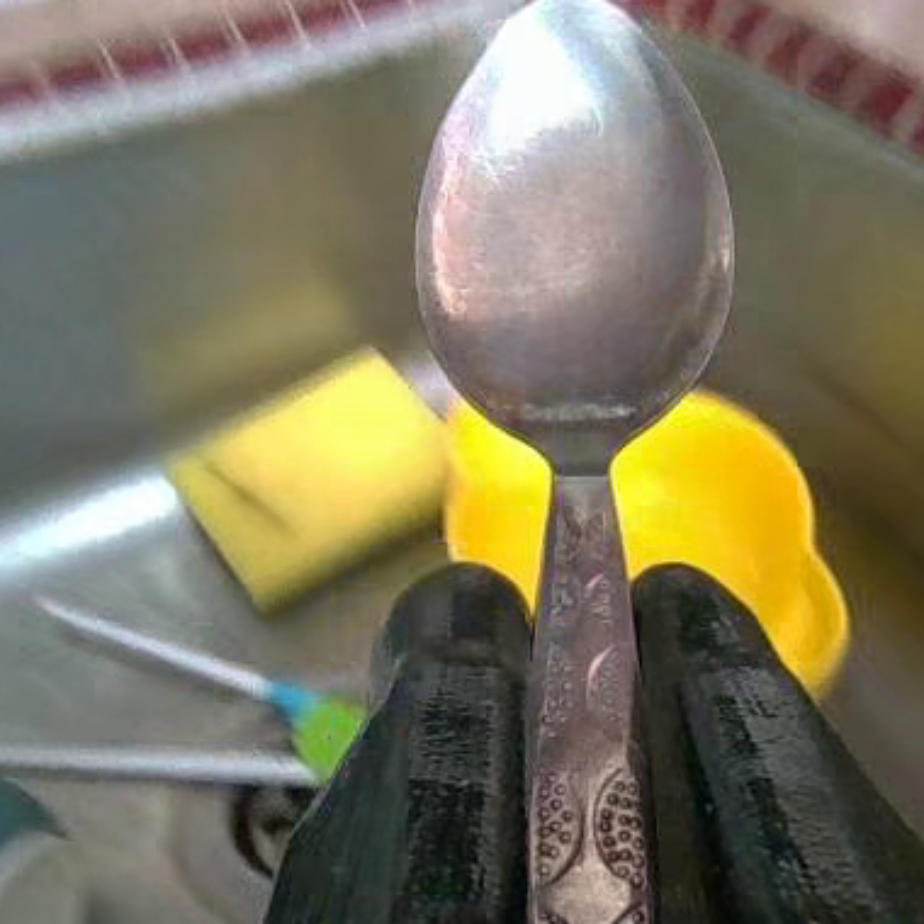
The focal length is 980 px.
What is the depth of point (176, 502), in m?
0.352
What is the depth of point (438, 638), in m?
0.084
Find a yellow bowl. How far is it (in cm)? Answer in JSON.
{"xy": [745, 509], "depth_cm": 28.8}
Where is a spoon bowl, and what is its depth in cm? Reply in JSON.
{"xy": [570, 207], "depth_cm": 11.3}
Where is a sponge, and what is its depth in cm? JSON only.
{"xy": [317, 475], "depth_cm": 34.0}
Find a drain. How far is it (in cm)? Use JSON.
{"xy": [246, 832], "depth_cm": 29.2}
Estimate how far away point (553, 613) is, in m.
0.090
